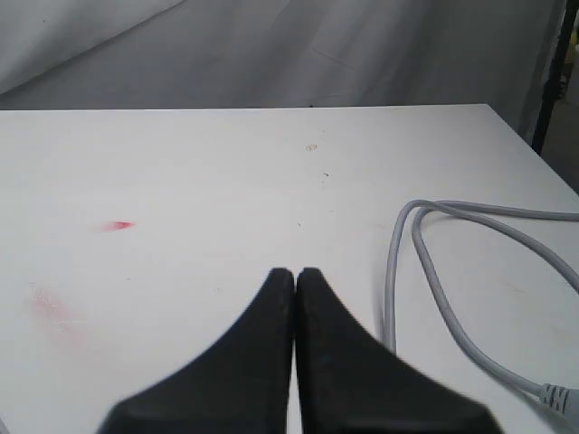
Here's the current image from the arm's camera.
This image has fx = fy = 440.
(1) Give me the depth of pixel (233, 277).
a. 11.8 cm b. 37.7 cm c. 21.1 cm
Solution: b
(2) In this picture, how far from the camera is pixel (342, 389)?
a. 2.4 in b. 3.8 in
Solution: a
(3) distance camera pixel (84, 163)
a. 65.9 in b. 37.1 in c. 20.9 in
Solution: c
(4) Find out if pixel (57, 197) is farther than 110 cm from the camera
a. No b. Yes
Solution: a
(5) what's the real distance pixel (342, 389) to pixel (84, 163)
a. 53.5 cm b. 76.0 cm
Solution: a
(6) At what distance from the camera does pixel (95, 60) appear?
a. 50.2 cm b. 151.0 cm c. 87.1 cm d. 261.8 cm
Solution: c
